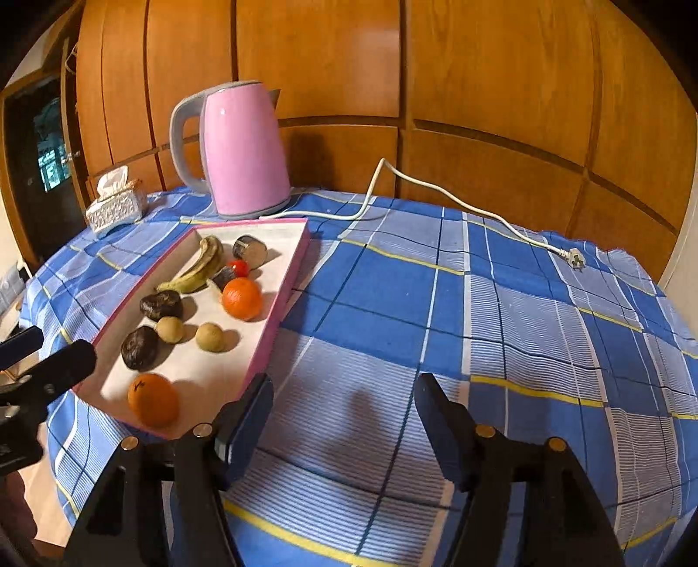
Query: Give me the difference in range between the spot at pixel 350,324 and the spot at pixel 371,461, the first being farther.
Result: Approximately 9.4 cm.
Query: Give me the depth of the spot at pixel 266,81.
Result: Approximately 41.1 cm.
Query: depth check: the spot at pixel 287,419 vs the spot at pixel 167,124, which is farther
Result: The spot at pixel 167,124.
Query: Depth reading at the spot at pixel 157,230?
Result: Approximately 44.3 cm.
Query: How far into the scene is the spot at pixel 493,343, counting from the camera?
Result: Approximately 22.8 cm.
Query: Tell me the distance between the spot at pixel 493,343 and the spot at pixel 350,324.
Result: Approximately 14.0 cm.
